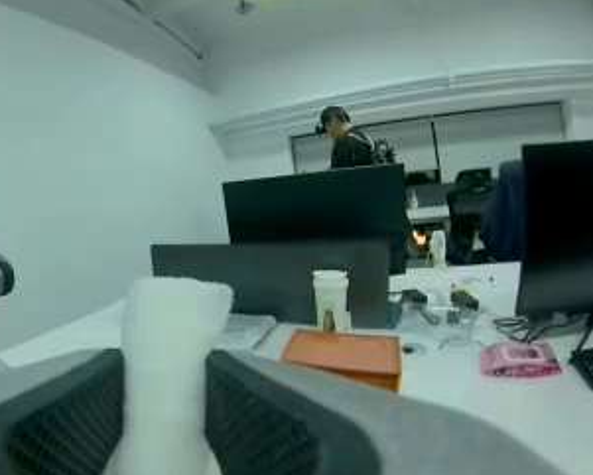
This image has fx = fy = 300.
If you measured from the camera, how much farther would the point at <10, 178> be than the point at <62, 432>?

99.8 centimetres.

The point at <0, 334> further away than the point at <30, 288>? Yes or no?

No.

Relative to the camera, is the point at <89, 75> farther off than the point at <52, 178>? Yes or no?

Yes.

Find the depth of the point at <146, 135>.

228.7 centimetres.

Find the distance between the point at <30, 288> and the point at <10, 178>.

64.9 centimetres.

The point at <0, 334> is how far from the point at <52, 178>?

97.5 centimetres.

